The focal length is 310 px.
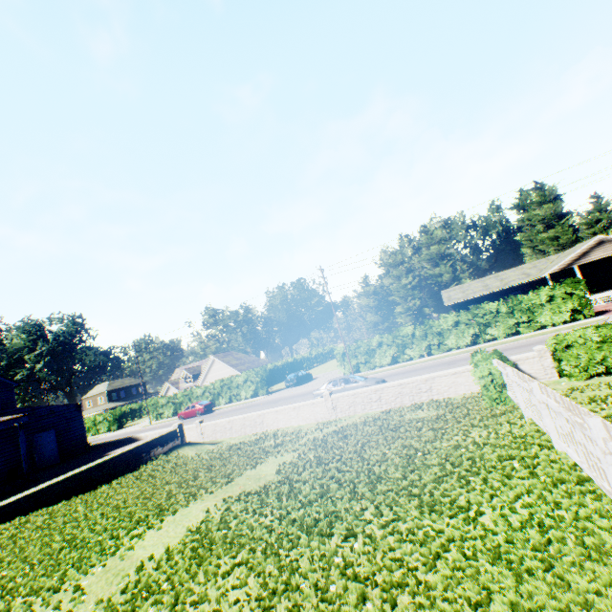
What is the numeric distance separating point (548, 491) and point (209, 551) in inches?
208

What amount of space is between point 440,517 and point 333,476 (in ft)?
10.5

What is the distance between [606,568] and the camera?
303 cm

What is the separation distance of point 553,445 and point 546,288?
82.4 ft

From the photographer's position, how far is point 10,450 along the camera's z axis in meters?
19.1

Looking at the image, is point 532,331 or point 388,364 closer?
point 532,331

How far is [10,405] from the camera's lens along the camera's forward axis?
27203mm

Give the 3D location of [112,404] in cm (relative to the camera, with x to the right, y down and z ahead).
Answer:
(-4509, 2282, 7125)

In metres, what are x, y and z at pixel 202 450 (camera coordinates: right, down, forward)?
(-5.86, 8.19, 17.30)

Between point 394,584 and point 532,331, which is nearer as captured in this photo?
point 394,584

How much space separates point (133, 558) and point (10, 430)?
69.0ft

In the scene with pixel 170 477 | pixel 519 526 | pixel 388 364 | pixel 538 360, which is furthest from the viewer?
pixel 388 364

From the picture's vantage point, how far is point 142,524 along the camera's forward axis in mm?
6879

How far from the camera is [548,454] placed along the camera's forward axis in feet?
17.7

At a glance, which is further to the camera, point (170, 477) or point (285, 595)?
point (170, 477)

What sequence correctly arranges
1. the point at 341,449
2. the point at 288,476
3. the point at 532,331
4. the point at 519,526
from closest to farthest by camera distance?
1. the point at 519,526
2. the point at 288,476
3. the point at 341,449
4. the point at 532,331

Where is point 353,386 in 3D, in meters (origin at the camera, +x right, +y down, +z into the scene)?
(3.01, 5.13, 19.44)

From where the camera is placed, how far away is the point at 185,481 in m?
10.2

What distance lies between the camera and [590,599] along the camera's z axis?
2.77 m

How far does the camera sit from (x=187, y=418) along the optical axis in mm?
38531

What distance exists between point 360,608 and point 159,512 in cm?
613

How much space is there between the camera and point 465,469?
19.0 ft

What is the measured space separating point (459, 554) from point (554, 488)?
1.88 meters
